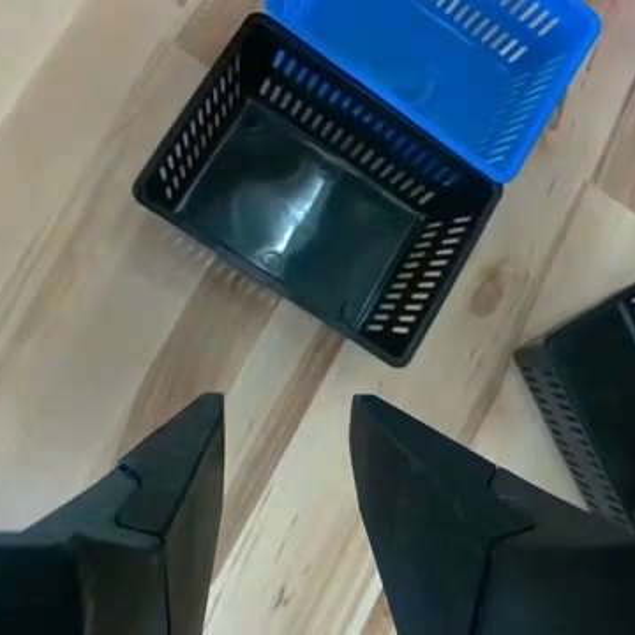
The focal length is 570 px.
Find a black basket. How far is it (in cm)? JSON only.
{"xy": [295, 173], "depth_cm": 33.2}
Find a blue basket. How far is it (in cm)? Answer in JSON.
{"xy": [471, 62], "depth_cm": 35.4}
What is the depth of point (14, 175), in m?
0.307
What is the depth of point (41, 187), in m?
0.309
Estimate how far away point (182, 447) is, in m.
0.080
